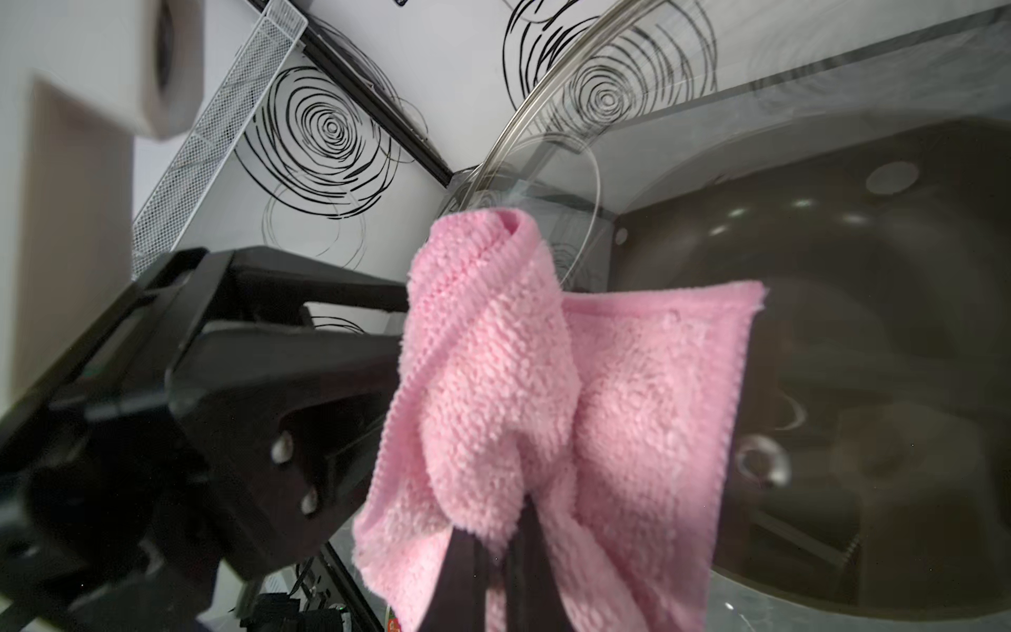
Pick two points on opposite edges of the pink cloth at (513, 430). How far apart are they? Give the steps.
True size ≈ 7.5 cm
Edges: (390, 408), (724, 468)
Size in pixels = √((724 − 390)² + (468 − 408)²) = 339 px
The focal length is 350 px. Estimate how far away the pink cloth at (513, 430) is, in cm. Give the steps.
Distance from the camera = focal length × true size ÷ size in pixels = 350 × 7.5 ÷ 339 = 7.7 cm
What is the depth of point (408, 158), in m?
0.81
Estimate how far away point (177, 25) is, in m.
0.07
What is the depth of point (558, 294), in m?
0.09
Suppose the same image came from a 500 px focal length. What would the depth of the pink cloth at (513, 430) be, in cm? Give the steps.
Distance from the camera = focal length × true size ÷ size in pixels = 500 × 7.5 ÷ 339 = 11.1 cm
